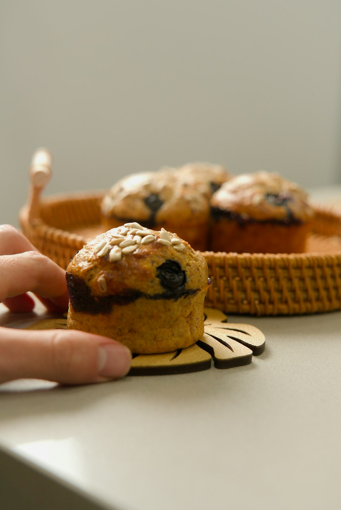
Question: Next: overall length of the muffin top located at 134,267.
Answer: Approx. 62 mm

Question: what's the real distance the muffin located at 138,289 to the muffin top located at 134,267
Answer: Approx. 10 mm

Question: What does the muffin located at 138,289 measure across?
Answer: Approx. 63 mm

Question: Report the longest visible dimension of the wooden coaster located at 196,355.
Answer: Approx. 109 mm

